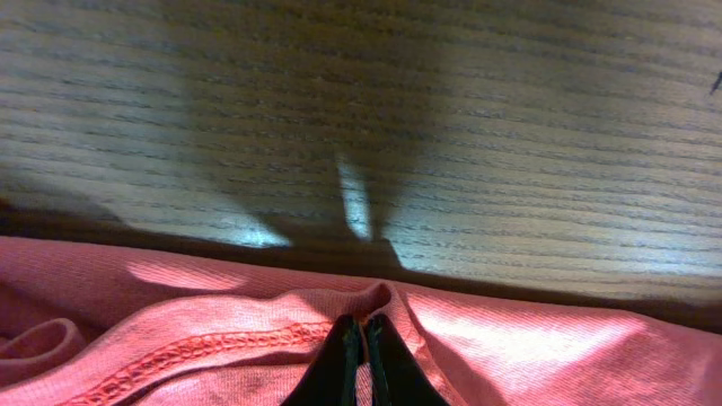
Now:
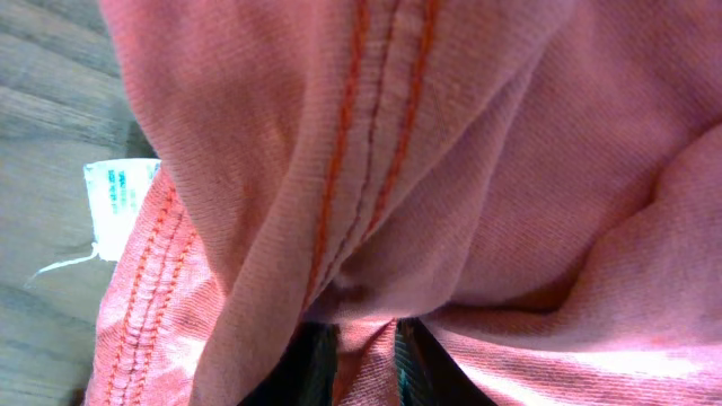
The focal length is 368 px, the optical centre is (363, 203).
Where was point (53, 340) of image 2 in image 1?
out of view
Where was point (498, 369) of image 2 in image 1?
out of view
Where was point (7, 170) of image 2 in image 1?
out of view
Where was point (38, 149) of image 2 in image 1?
out of view
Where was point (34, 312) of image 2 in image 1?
out of view
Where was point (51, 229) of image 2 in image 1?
out of view
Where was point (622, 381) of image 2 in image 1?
out of view
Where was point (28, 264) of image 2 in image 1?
out of view
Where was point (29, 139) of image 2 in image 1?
out of view
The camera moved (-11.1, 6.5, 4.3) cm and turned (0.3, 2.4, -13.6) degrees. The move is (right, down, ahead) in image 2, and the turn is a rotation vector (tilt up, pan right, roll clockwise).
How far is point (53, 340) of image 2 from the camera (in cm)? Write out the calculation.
In image 1: out of view, so can't triangulate
Depth ≈ 10.4 cm
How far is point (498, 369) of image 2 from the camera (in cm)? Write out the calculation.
In image 1: out of view, so can't triangulate
Depth ≈ 8.9 cm
